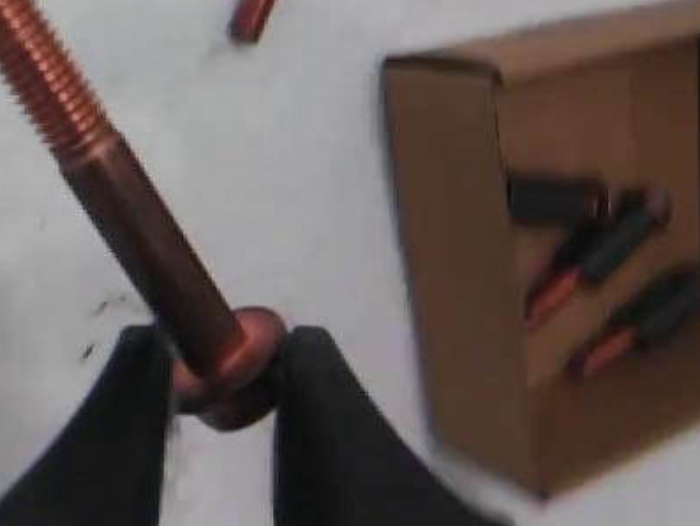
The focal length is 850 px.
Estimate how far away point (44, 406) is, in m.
0.25
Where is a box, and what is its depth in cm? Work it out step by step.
Pixel: (448, 242)
Edge pixels: (575, 20), (640, 455)
Apparent size = √((640 − 575)² + (455 − 20)²) = 440 px
Physical size ≈ 14.6 cm
Depth = focal length × physical size ÷ apparent size = 850 × 14.6 ÷ 440 = 28.2 cm
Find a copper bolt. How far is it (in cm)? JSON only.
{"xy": [110, 168], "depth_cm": 9.3}
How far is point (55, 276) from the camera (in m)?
0.24
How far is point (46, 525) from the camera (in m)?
0.07
